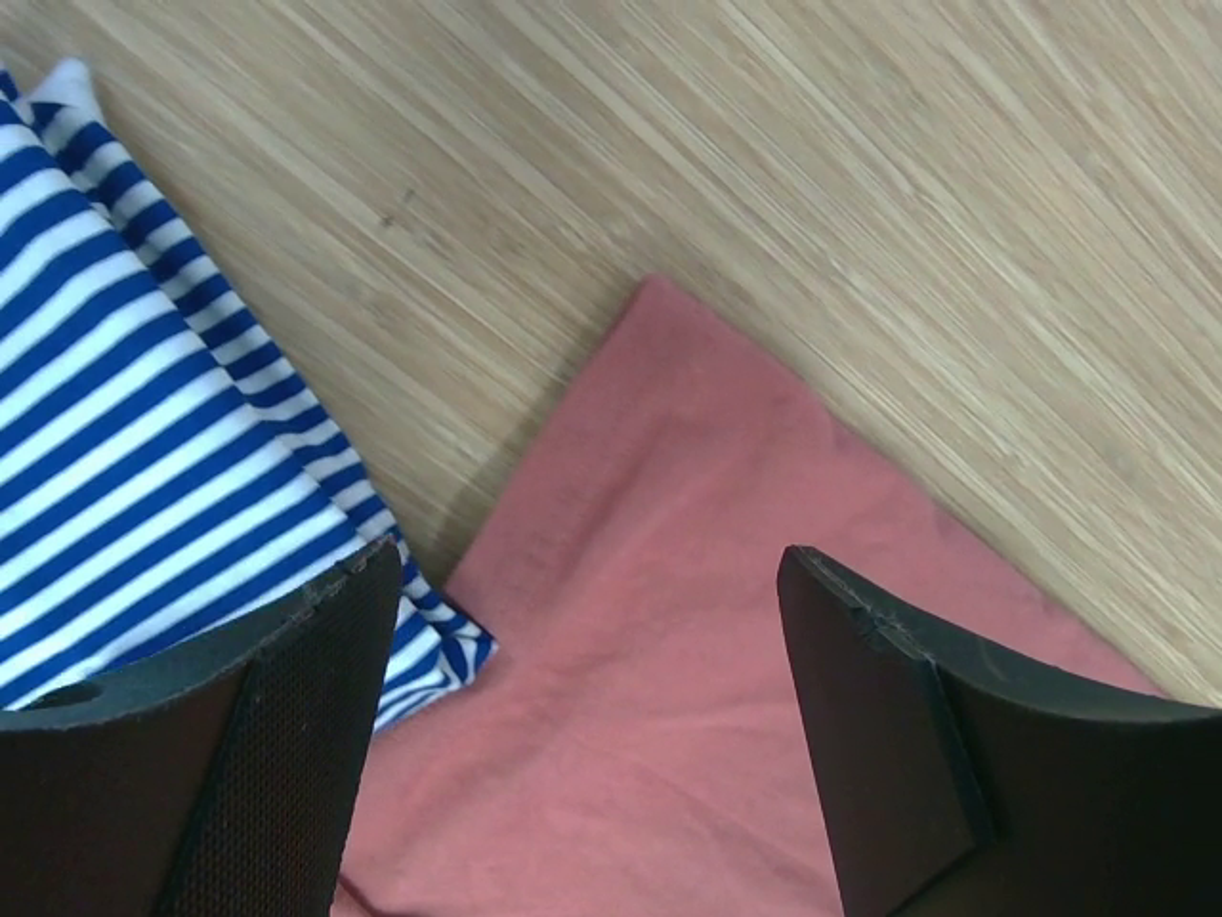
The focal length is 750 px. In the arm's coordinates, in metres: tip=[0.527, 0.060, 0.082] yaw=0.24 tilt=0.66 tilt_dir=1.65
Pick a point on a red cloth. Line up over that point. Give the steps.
Red cloth: pixel (621, 768)
Spot straight below the gripper: (569, 475)
Error right in the picture ≈ 0.016 m
Error up in the picture ≈ -0.098 m
Picture right, in the arm's axes = (cos(yaw), sin(yaw)) = (cos(0.24), sin(0.24)) = (0.971, 0.238)
Picture up, in the arm's axes = (-sin(yaw), cos(yaw)) = (-0.238, 0.971)
Move = error right · picture right + error up · picture up = 0.016 · (0.971, 0.238) + (-0.098) · (-0.238, 0.971) = (0.039, -0.091) m
Target = tip + move = (0.527, 0.060) + (0.039, -0.091) = (0.566, -0.031) m
Distance to move = √(0.039² + (-0.091)²) = 0.099 m
Lined up already (within 0.02 m)? 0.099 ≥ 0.02, so no
